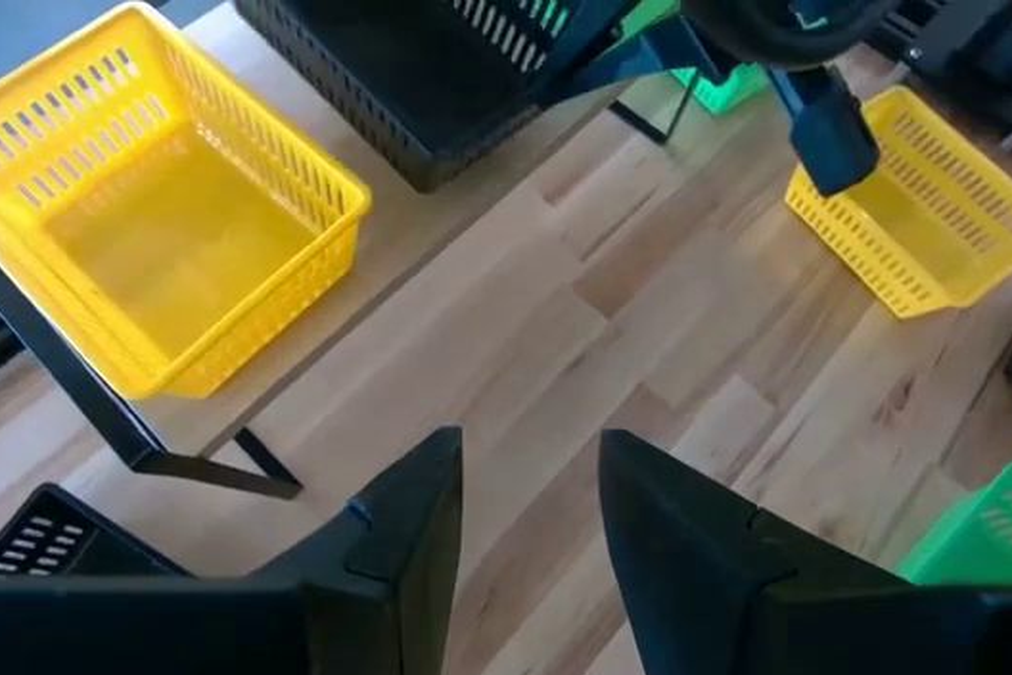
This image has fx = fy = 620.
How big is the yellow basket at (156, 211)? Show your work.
Physical span ≈ 16.0 cm
Edge pixels: (31, 62), (280, 333)
Span in the image = √((280 - 31)² + (333 - 62)²) = 368 px
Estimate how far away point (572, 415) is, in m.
0.42
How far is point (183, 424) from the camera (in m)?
0.26
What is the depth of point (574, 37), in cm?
27.3
